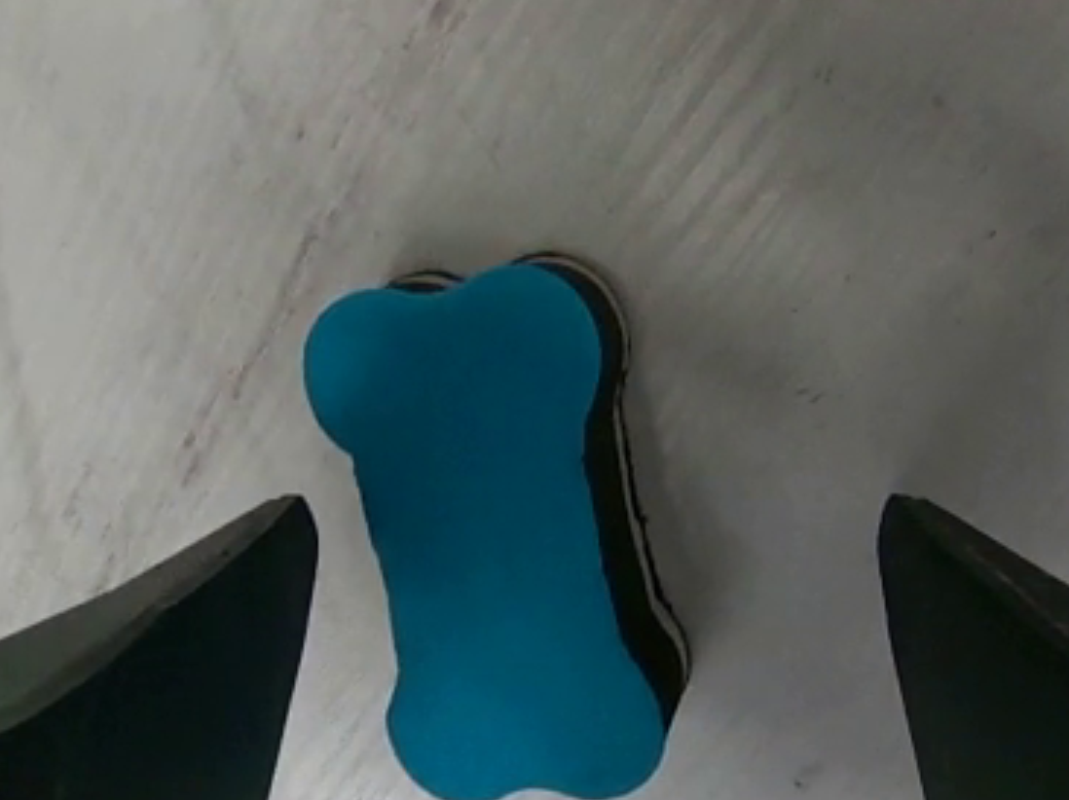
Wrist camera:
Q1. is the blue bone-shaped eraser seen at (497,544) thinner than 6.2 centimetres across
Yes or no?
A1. Yes

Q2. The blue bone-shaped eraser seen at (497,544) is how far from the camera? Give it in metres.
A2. Roughly 0.147 metres

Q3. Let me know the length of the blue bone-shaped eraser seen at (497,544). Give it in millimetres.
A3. Roughly 70 millimetres

